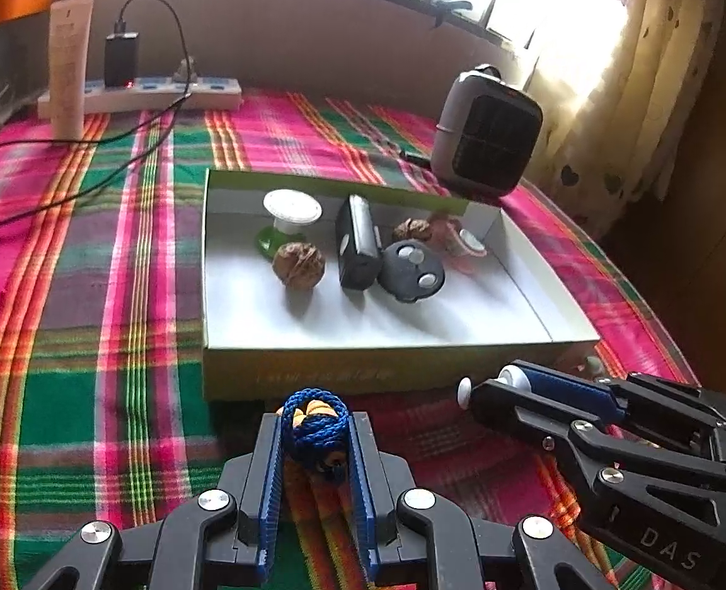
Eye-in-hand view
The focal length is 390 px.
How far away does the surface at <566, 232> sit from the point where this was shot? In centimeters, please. Approximately 47 cm
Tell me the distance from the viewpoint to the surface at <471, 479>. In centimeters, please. Approximately 17 cm
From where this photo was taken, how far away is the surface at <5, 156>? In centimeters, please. Approximately 23 cm
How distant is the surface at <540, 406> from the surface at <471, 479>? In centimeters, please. Approximately 6 cm
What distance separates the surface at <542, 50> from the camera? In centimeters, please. Approximately 65 cm
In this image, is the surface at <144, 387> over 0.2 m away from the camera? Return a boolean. False
